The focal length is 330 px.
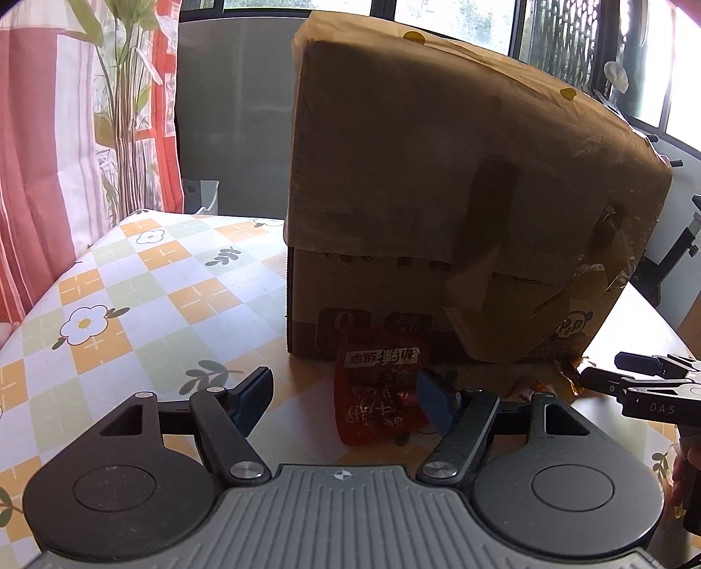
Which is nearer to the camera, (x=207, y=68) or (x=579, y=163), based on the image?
(x=579, y=163)

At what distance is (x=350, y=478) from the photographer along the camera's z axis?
58 mm

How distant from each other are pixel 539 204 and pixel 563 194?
0.77 inches

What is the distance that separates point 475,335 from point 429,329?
0.050 meters

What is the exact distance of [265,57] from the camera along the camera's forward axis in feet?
3.374

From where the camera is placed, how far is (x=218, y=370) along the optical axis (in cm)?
22.7

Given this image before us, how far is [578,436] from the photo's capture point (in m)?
0.061

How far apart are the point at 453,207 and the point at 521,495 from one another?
15.6cm

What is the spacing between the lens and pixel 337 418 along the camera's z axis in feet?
0.665

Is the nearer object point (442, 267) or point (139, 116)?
point (442, 267)

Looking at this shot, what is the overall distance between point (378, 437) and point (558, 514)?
0.166 metres

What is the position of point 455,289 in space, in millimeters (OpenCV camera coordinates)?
(69, -4, 192)

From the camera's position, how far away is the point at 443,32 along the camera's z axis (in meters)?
1.143

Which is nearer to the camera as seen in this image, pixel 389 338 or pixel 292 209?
pixel 292 209

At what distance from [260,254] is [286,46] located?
1.162 m

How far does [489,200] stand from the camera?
16.9cm

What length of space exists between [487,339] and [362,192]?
0.369ft

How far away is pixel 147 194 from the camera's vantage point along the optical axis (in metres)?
0.534

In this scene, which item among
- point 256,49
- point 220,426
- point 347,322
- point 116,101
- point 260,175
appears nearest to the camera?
point 220,426

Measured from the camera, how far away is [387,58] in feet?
0.405

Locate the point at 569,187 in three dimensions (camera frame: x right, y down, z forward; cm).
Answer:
(14.2, -6.8, 16.1)

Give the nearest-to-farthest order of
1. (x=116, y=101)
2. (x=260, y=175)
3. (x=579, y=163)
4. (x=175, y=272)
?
(x=579, y=163) < (x=175, y=272) < (x=116, y=101) < (x=260, y=175)

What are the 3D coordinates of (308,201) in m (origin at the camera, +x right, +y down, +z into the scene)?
(-0.019, -0.051, 0.172)
